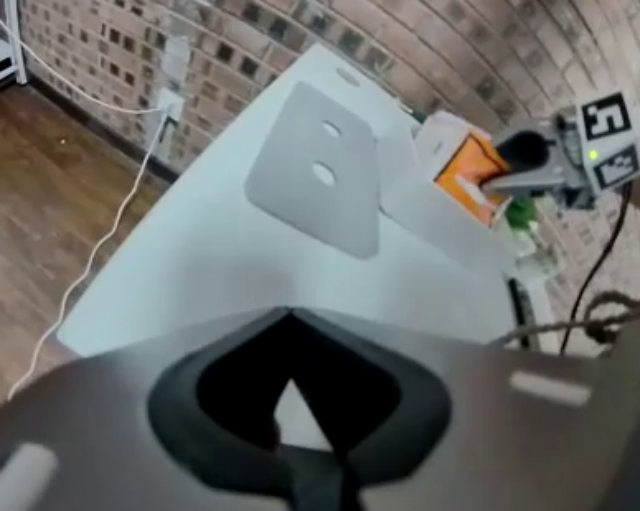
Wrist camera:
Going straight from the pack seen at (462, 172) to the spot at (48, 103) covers 1448 millimetres.
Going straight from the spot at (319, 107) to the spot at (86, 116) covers 1044 millimetres.
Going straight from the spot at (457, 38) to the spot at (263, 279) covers 568 millimetres.
